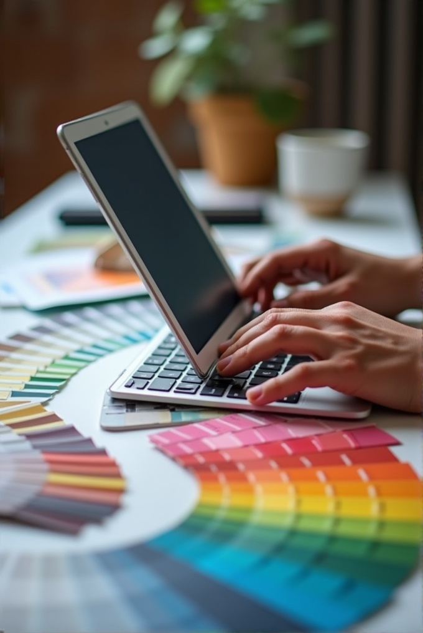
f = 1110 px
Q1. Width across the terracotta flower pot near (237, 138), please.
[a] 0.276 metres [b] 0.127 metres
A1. [b] 0.127 metres

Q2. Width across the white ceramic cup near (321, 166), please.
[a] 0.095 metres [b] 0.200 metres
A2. [a] 0.095 metres

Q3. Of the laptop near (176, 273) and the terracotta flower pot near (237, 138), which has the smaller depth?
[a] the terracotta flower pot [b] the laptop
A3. [b] the laptop

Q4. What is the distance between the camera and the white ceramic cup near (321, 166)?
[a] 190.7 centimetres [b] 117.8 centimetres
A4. [b] 117.8 centimetres

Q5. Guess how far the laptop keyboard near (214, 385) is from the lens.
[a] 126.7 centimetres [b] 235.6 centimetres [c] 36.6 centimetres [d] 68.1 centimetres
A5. [d] 68.1 centimetres

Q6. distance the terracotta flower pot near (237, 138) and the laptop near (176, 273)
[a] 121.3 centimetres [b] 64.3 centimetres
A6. [b] 64.3 centimetres

